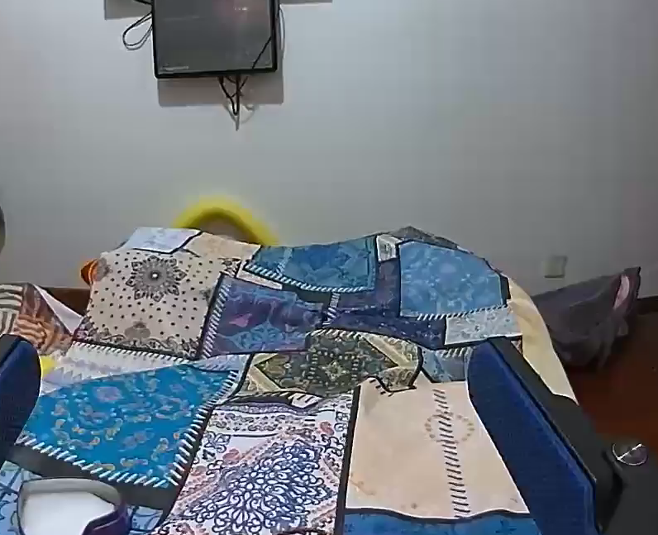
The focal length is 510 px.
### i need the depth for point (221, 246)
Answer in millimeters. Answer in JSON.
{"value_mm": 1033}

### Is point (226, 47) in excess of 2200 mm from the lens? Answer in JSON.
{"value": false}

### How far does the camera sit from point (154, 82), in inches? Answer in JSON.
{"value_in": 60.4}

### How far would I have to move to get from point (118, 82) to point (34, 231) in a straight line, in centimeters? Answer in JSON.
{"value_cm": 67.2}

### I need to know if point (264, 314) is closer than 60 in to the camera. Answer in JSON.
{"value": true}

